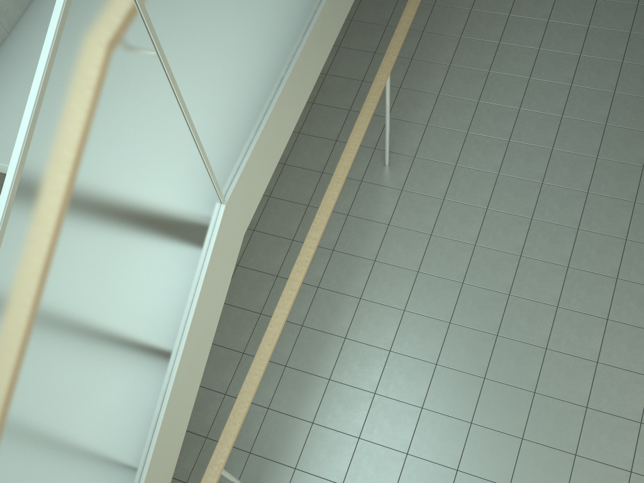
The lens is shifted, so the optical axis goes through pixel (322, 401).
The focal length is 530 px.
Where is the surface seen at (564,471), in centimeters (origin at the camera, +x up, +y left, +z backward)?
(-43, -148, -325)

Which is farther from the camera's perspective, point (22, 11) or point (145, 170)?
point (22, 11)

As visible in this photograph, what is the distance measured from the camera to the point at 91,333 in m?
1.62

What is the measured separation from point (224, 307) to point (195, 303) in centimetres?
177

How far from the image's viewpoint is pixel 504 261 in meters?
3.75

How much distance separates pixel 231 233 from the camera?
2253 millimetres

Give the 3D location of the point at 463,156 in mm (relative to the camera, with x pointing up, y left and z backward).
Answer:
(1873, -1084, -4083)

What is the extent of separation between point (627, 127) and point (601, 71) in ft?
1.93

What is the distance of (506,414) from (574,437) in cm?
42

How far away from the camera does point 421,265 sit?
3.82m

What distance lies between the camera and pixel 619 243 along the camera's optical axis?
3705 millimetres

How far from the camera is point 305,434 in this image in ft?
11.5

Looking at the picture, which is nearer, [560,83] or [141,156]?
[141,156]

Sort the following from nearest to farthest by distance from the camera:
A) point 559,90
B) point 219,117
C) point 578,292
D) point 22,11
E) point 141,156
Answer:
point 141,156 → point 219,117 → point 22,11 → point 578,292 → point 559,90

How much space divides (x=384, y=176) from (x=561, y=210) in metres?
1.32

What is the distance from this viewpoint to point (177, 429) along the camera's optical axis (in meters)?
2.32

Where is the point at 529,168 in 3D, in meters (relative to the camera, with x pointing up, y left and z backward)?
(1.73, -1.54, -3.98)

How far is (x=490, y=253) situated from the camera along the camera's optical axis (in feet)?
12.4

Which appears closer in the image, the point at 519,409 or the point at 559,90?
the point at 519,409

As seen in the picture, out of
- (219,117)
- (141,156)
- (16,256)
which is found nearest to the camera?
(16,256)

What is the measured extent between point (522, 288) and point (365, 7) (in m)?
3.05

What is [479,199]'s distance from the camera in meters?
3.94

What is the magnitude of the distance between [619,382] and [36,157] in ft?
11.0
